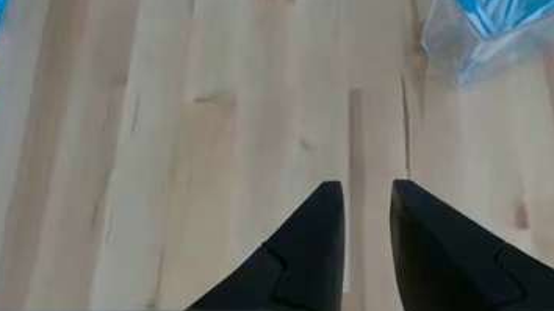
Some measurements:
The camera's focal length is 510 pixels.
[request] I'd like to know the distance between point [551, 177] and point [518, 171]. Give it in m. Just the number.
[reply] 0.025
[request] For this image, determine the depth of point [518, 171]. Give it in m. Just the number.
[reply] 0.371
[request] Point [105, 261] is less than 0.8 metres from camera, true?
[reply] yes
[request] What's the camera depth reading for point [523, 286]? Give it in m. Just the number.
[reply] 0.063
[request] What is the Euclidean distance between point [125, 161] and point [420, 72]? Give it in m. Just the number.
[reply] 0.239
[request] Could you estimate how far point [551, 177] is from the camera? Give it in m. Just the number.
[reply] 0.367
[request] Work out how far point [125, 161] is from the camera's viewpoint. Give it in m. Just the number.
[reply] 0.395
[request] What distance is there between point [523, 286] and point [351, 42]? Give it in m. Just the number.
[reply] 0.370
